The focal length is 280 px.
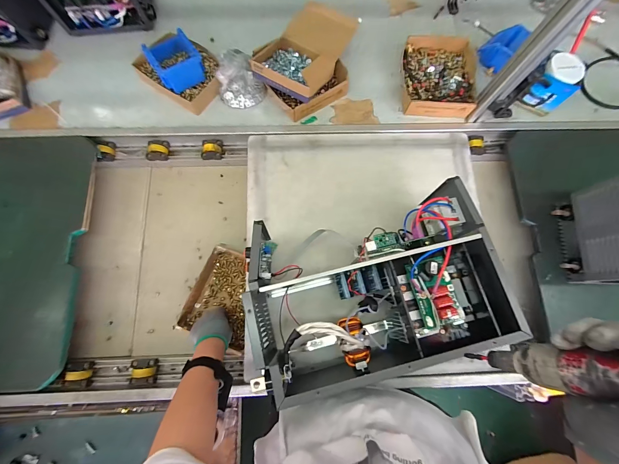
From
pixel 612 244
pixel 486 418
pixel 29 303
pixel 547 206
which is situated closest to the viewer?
pixel 612 244

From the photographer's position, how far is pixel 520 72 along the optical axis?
1.984 ft

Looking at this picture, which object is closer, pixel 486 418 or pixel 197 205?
pixel 197 205

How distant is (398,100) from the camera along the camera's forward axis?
775mm

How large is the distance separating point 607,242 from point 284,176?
710mm

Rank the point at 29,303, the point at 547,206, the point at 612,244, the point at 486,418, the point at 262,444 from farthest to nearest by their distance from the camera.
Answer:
the point at 486,418, the point at 547,206, the point at 29,303, the point at 612,244, the point at 262,444

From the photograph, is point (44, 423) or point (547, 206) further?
point (547, 206)

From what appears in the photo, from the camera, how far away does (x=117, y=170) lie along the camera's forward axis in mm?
752

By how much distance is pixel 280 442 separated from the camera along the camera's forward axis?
419mm

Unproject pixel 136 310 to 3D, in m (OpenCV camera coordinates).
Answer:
(-0.439, 0.201, 0.704)

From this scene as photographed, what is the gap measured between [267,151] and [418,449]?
666 millimetres

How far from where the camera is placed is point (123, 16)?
79.4 cm

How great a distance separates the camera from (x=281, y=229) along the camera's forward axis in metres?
0.694

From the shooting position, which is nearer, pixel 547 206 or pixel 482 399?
pixel 547 206

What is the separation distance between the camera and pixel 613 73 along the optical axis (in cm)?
87.8

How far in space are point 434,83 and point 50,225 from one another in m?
1.058

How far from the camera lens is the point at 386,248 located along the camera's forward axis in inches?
20.12

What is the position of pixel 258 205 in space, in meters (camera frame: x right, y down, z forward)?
(-0.130, -0.067, 0.703)

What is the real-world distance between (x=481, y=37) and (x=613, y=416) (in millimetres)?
1072

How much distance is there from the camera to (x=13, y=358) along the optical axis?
0.607 m

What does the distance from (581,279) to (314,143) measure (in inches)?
27.83

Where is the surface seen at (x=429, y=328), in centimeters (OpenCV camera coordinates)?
(20.7, 16.7, 47.8)

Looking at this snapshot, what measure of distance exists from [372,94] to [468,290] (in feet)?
1.907
